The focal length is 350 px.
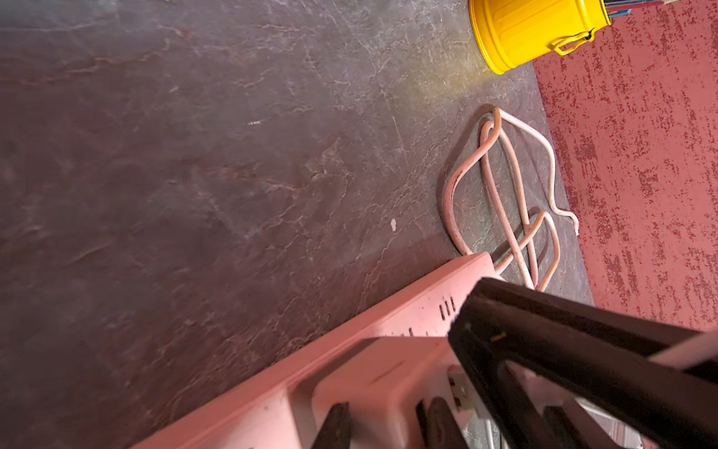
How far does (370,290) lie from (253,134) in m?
0.10

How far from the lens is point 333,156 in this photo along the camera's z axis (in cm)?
19.1

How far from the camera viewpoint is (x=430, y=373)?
102 millimetres

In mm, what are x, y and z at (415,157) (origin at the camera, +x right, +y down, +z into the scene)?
(41, -44, 246)

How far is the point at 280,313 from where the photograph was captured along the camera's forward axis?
153 mm

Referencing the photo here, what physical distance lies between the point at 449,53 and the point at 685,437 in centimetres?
31.6

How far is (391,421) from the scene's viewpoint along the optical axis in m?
0.09

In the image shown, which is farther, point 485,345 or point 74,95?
point 74,95

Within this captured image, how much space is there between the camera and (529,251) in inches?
14.80

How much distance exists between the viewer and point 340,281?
0.587 ft

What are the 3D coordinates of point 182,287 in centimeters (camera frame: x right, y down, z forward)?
(-6.1, 2.1, 12.9)

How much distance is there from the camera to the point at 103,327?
11.2 cm

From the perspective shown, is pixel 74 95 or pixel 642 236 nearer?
pixel 74 95

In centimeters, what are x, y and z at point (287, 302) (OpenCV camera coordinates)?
(-3.0, 3.2, 15.6)

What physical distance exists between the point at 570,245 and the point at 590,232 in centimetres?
13.7

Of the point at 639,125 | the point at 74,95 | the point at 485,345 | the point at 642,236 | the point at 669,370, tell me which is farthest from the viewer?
the point at 642,236

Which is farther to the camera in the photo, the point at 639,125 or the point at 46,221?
the point at 639,125

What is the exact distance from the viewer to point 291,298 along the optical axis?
15.8 cm

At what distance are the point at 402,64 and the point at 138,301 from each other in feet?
0.71

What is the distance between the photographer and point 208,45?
15.0 centimetres

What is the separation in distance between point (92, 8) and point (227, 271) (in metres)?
0.09

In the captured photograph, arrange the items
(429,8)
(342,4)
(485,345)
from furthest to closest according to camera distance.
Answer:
(429,8)
(342,4)
(485,345)

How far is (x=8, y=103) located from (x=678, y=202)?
0.73 m
